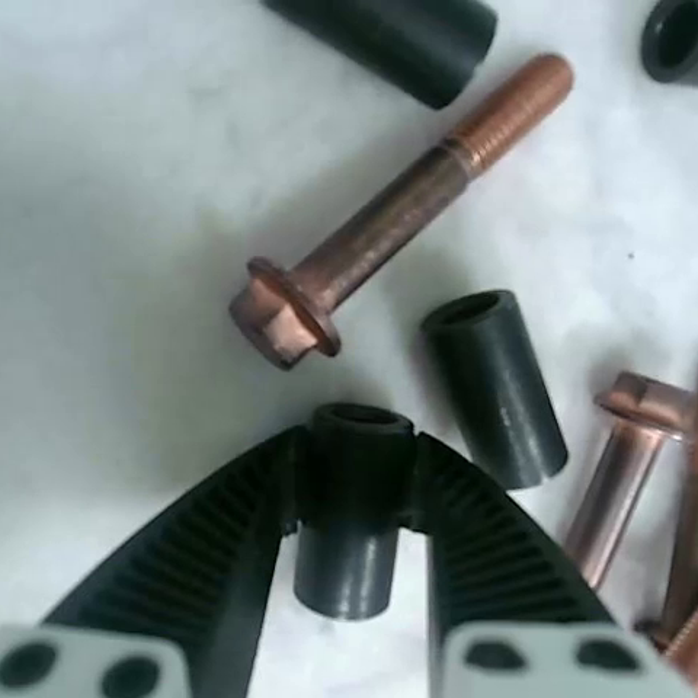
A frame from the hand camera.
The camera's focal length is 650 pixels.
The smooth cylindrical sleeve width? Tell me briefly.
1.9 cm or so.
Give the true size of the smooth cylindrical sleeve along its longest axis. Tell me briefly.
around 4.0 cm
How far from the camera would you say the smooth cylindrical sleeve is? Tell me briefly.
The depth is 11.7 cm.
